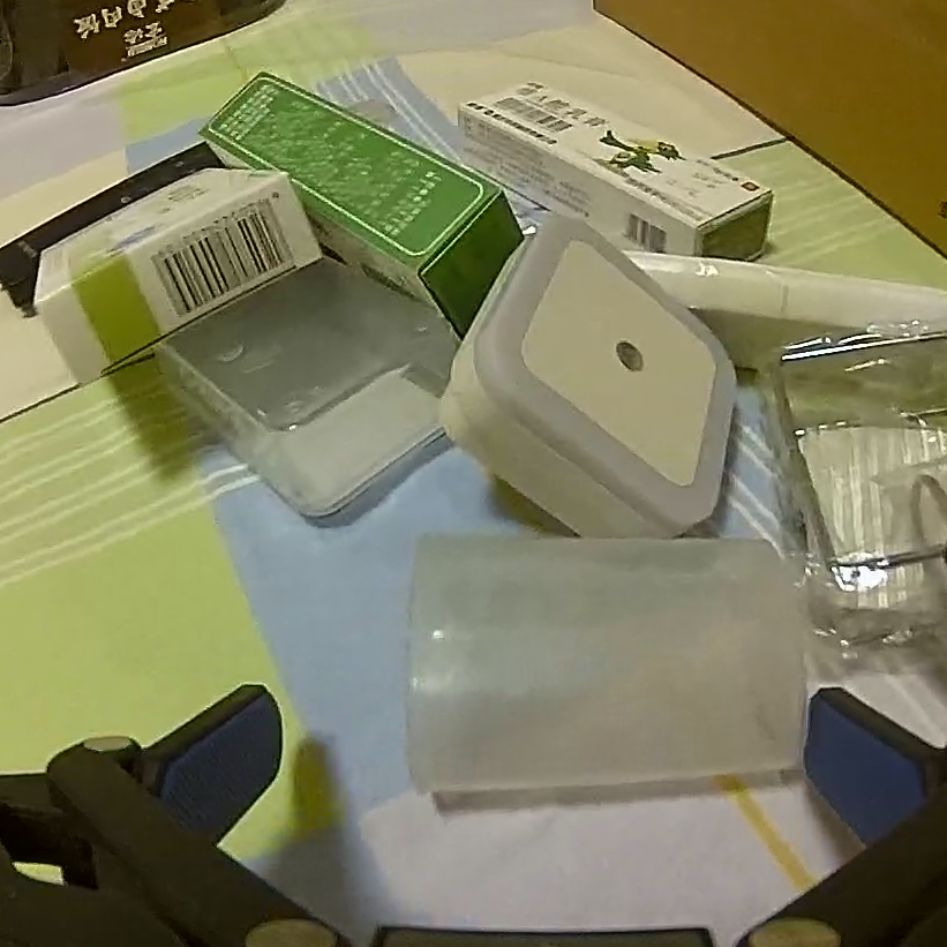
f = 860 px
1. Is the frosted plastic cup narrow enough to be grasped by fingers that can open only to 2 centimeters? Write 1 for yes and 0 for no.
0
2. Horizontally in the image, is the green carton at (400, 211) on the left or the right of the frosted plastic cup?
left
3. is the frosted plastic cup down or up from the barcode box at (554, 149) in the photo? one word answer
down
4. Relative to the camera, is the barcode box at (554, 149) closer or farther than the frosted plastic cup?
farther
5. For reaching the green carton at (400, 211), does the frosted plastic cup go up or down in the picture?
up
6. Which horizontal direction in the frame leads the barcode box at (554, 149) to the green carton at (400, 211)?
left
